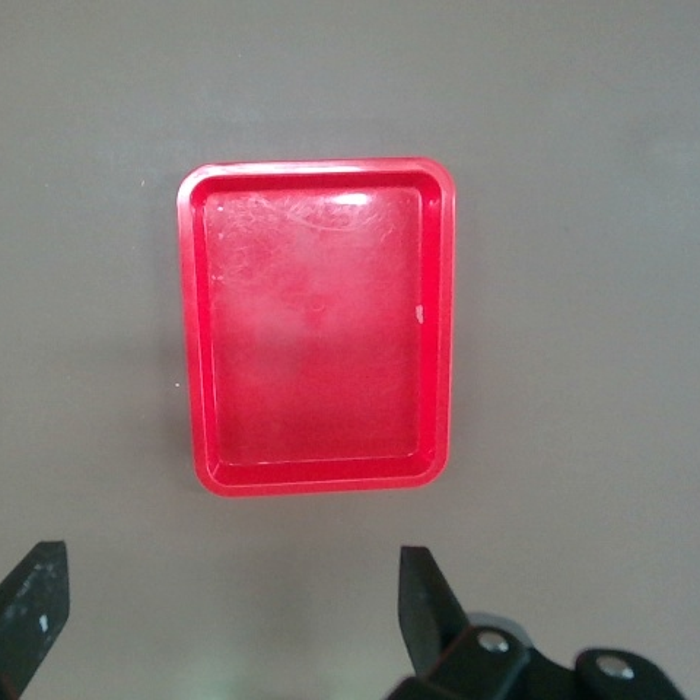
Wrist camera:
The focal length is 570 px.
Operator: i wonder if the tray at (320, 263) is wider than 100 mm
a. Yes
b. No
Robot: a
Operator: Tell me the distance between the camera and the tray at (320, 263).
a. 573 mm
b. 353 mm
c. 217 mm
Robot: a
